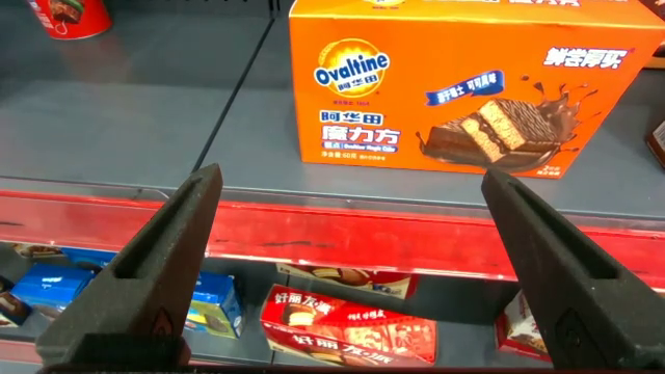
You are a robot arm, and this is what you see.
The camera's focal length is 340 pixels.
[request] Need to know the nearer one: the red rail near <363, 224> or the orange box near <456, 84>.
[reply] The orange box
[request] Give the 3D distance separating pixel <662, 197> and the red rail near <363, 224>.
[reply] 19 cm
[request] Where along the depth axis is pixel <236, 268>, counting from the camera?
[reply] 59 cm
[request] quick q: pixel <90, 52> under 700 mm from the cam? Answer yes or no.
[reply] Yes
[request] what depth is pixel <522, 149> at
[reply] 21 cm
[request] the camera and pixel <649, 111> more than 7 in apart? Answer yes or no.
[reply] Yes
